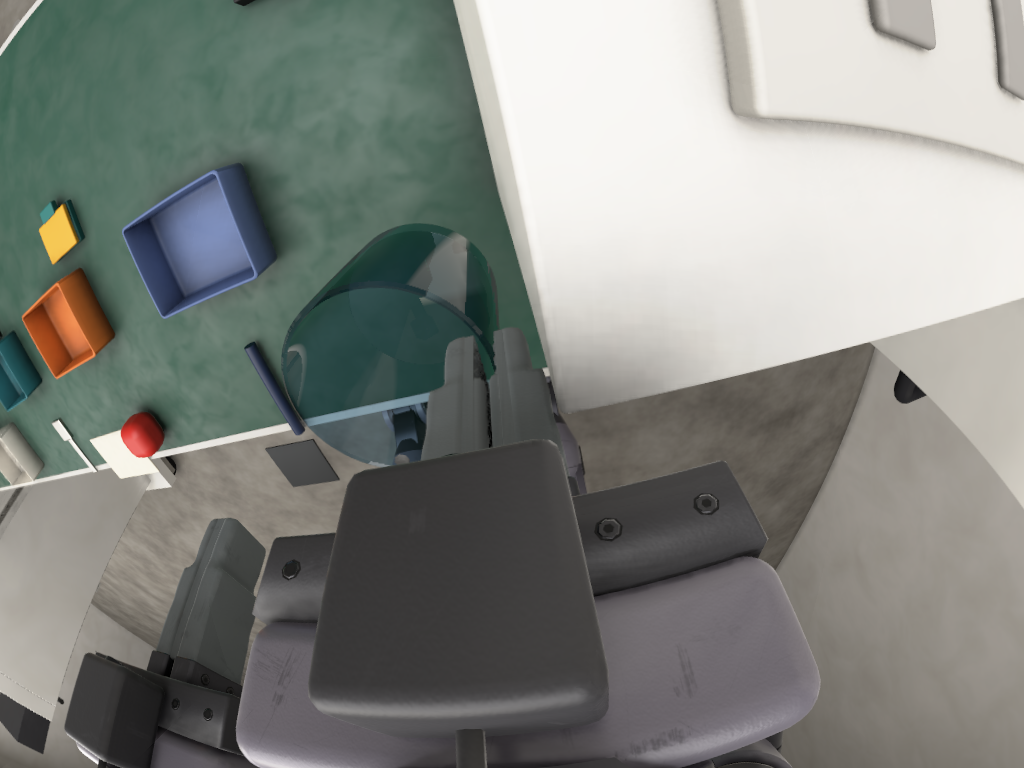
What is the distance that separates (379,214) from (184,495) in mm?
2328

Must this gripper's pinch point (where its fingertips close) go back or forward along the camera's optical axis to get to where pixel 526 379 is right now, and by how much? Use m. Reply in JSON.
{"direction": "back", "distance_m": 0.038}

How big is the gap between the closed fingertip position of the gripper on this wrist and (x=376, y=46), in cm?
28.0

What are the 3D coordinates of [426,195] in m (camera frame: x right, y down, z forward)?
(-0.070, -0.154, 0.316)

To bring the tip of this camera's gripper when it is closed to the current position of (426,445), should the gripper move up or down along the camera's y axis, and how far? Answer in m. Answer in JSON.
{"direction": "down", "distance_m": 0.023}

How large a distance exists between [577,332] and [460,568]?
0.173ft

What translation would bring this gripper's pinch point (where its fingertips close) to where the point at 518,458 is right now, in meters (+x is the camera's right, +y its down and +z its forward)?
(0.008, 0.017, -0.104)

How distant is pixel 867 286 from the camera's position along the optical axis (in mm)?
78

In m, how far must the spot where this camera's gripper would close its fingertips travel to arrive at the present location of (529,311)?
0.238

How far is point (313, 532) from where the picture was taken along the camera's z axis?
1948 mm

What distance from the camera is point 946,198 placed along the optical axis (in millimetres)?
62

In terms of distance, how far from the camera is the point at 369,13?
0.219 metres

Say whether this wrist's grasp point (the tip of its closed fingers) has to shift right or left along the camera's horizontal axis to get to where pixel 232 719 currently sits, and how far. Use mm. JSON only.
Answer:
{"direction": "left", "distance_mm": 79}

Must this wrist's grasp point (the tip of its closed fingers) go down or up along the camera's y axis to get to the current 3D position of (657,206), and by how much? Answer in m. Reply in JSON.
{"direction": "up", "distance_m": 0.024}

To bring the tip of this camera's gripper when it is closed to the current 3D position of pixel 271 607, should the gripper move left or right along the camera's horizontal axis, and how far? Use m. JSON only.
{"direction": "left", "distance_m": 0.038}

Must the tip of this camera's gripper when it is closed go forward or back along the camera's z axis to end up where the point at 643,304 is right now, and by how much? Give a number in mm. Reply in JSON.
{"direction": "back", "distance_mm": 79}

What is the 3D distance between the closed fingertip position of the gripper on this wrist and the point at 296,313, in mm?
294

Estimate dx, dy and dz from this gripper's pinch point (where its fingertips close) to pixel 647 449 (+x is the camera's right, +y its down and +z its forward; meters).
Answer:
(0.595, 0.292, 1.589)

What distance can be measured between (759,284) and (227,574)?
212 millimetres

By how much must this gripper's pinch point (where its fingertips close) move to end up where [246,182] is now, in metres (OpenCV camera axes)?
(-0.219, -0.164, 0.122)
